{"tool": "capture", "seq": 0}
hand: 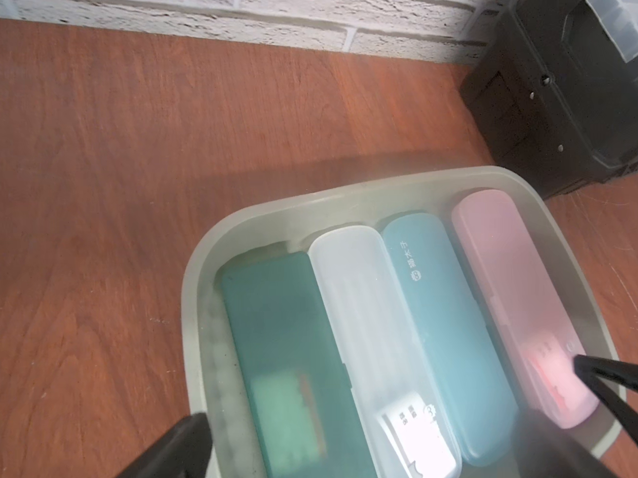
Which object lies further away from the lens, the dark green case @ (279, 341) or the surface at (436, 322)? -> the surface at (436, 322)
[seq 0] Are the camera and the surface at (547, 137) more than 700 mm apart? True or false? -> false
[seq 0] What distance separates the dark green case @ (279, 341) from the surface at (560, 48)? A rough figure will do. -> around 366 mm
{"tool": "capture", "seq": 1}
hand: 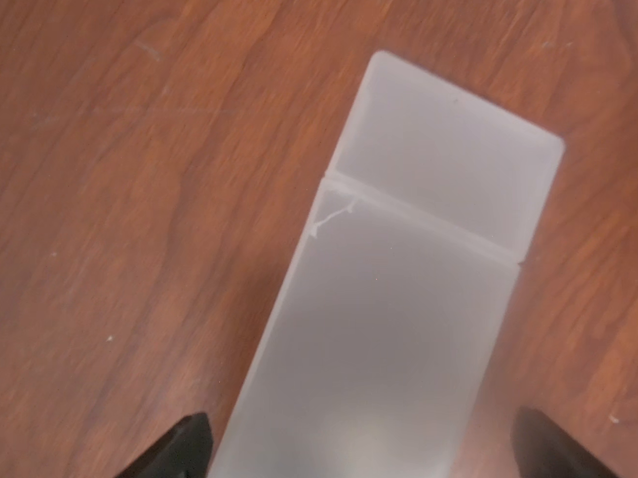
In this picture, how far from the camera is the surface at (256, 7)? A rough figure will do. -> around 129 mm
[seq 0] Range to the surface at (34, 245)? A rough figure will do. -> around 267 mm
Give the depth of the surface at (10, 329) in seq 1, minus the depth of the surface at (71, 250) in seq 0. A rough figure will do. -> -139 mm
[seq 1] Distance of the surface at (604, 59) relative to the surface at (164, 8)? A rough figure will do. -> around 179 mm
